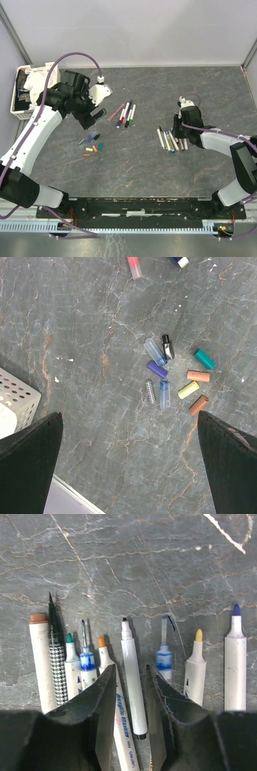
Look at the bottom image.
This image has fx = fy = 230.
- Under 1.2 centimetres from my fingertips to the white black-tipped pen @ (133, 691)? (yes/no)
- No.
